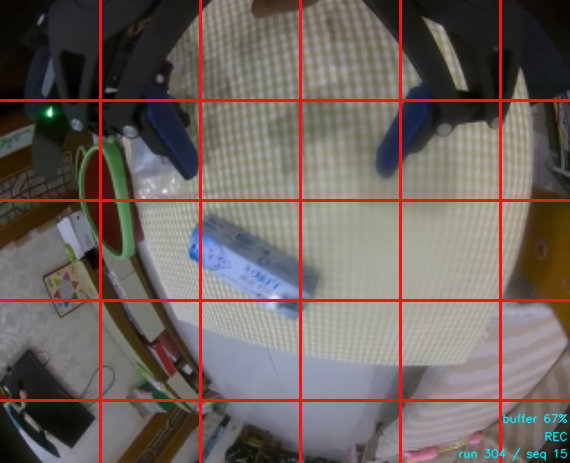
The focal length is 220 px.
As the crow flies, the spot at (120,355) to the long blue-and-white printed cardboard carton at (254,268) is 73.0 inches.
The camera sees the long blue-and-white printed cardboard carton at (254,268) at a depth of 8.2 inches.
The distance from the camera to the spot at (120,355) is 46.9 inches.
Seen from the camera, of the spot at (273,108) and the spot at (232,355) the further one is the spot at (232,355).
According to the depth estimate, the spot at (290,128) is 7.0 inches from the camera.
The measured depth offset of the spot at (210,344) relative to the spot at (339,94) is 44.8 inches.
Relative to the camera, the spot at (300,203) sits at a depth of 8.1 inches.
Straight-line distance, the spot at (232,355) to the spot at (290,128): 55.3 inches.
